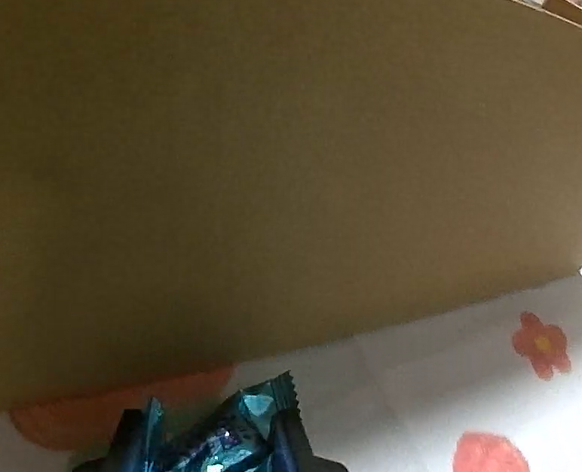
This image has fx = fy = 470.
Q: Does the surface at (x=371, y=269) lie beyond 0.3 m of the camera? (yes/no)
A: No.
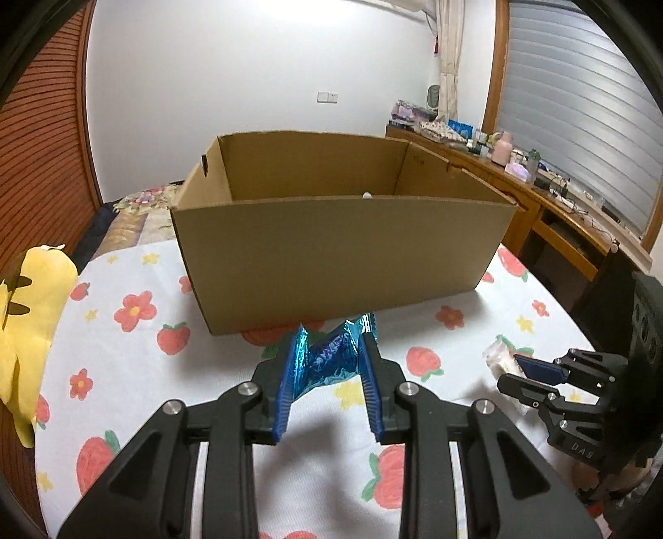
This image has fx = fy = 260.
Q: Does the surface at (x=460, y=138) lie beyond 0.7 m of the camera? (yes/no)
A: Yes.
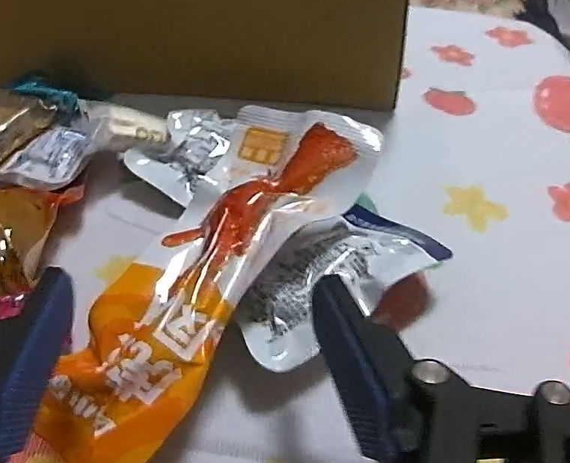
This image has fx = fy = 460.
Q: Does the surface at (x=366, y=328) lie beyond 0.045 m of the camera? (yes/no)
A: Yes.
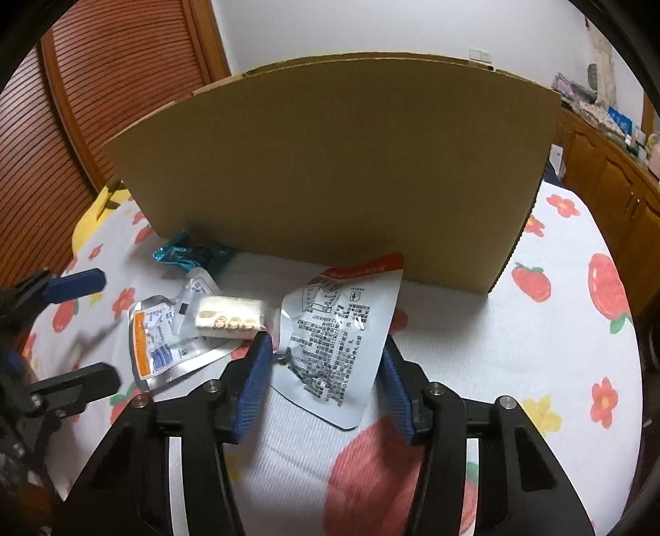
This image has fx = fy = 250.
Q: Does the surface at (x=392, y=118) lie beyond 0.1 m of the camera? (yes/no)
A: No.
